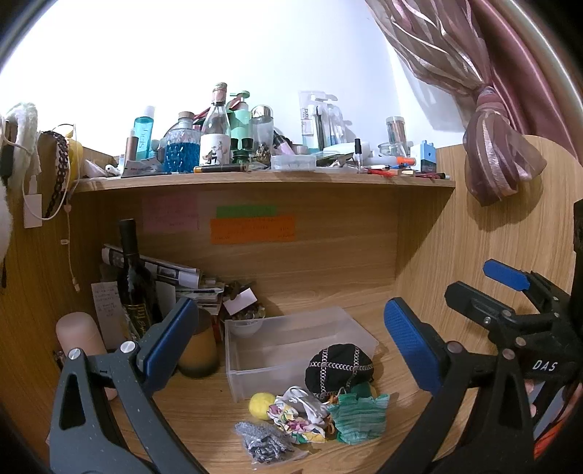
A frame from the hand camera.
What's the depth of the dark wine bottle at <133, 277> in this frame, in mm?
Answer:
I'd say 279 mm.
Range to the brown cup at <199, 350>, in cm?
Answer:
It's roughly 31.7 cm from the lens.
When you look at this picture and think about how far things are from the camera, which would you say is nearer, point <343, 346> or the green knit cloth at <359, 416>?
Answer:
Going with the green knit cloth at <359, 416>.
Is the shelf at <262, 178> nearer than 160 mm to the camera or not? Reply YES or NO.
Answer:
NO.
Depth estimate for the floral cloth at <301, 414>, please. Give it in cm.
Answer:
Roughly 21.3 cm from the viewpoint.
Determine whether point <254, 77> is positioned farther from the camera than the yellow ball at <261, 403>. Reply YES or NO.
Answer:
YES.
